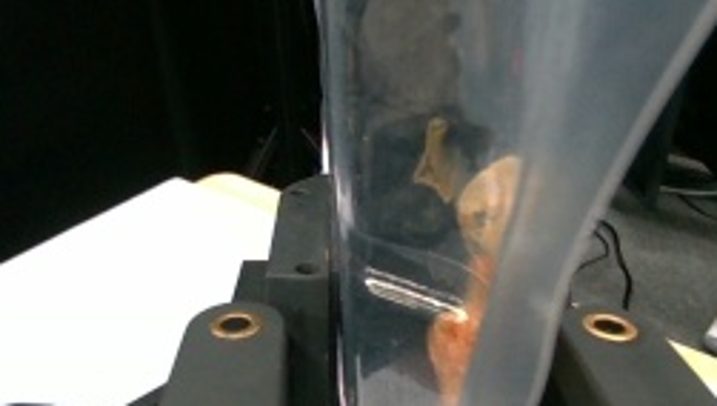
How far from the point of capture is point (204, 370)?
0.07 metres

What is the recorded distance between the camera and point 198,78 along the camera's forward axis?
1.39 m

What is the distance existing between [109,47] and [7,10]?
203 mm

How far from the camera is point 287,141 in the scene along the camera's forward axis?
149.2 centimetres

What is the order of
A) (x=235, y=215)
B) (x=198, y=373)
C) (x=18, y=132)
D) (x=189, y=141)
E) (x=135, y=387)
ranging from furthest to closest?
(x=189, y=141)
(x=18, y=132)
(x=235, y=215)
(x=135, y=387)
(x=198, y=373)

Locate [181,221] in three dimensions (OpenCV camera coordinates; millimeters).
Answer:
(-149, 16, 517)

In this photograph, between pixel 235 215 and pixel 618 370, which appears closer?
pixel 618 370

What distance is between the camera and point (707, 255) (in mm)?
1538

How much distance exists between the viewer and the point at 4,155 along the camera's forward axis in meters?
1.09

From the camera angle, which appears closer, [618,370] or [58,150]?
[618,370]

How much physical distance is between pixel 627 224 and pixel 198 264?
1.47m

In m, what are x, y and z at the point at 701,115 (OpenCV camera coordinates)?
(0.932, -0.237, 1.724)

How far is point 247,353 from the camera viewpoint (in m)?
0.07

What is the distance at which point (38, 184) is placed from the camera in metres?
1.16

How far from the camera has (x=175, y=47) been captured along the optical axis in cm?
131.7

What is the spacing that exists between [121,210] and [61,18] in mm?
747

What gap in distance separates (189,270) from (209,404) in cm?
41.2
